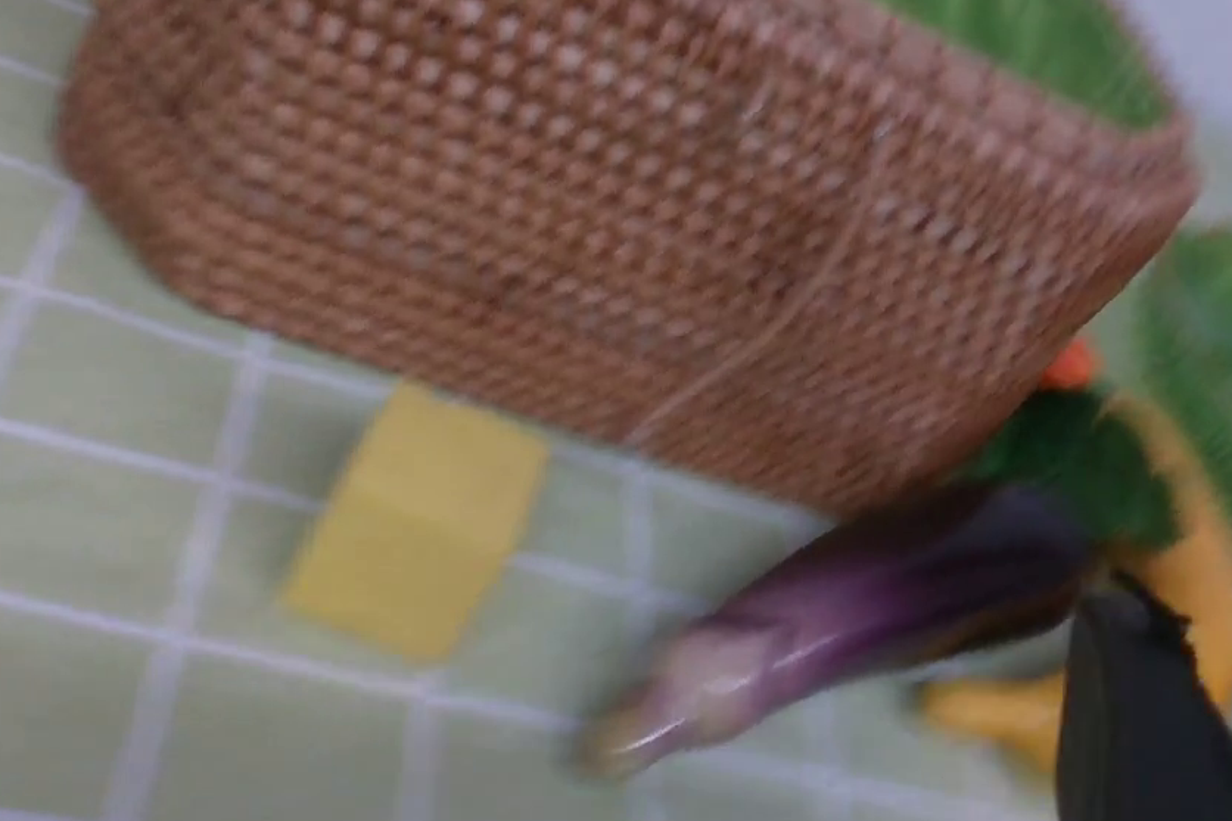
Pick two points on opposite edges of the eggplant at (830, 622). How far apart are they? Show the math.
Actual size ~ 3.3 cm
Edge pixels: (804, 546), (850, 680)
Apparent size = sqrt((850 - 804)**2 + (680 - 546)**2) = 142 px
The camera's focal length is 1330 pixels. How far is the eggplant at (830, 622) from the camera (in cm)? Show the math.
Depth = focal length * actual size / apparent size = 1330 * 3.3 / 142 = 30.9 cm
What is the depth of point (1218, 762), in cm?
9.0
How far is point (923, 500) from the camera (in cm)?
34.7
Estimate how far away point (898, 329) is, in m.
0.319
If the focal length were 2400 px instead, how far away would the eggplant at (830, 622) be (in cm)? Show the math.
Depth = focal length * actual size / apparent size = 2400 * 3.3 / 142 = 55.8 cm
